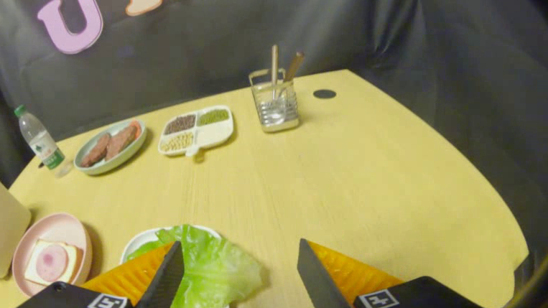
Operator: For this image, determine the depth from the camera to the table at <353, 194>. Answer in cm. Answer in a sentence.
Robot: The camera is 28.6 centimeters from the table at <353, 194>.
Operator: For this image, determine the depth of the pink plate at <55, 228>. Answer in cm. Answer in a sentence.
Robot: The camera is 25.7 centimeters from the pink plate at <55, 228>.
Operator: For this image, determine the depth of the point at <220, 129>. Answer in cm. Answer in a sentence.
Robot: The camera is 44.7 centimeters from the point at <220, 129>.
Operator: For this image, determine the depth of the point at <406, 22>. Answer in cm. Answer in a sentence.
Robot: The camera is 55.8 centimeters from the point at <406, 22>.
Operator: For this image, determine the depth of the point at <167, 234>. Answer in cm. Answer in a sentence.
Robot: The camera is 24.5 centimeters from the point at <167, 234>.
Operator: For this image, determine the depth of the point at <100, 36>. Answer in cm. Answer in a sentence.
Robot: The camera is 51.9 centimeters from the point at <100, 36>.
